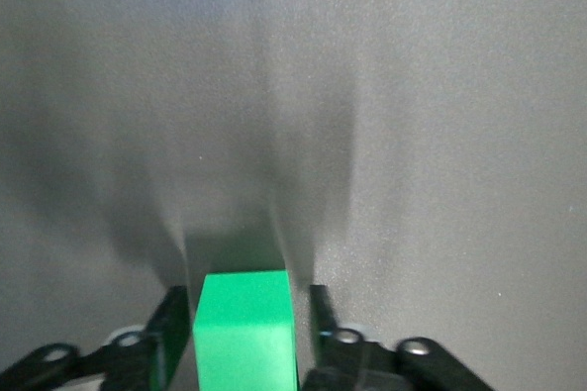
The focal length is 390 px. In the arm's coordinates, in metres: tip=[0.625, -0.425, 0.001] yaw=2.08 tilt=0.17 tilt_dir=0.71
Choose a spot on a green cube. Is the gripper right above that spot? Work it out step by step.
Green cube: pixel (245, 338)
Spot straight below the gripper: (249, 322)
Error right in the picture ~ 0.000 m
Error up in the picture ~ 0.016 m, ignoring height (the point only appears below the landing spot because of the viewpoint)
Picture right, in the arm's axes = (cos(yaw), sin(yaw)) = (cos(2.08), sin(2.08)) = (-0.487, 0.873)
Picture up, in the arm's axes = (-sin(yaw), cos(yaw)) = (-0.873, -0.487)
Move = error right * picture right + error up * picture up = 0.000 * (-0.487, 0.873) + 0.016 * (-0.873, -0.487) = (-0.014, -0.008) m
Goal = tip + move = (0.625, -0.425) + (-0.014, -0.008) = (0.611, -0.433) m
Distance to move = sqrt((-0.014)**2 + (-0.008)**2) = 0.016 m
Lined up (within 0.02 m)? 0.016 < 0.02, so yes
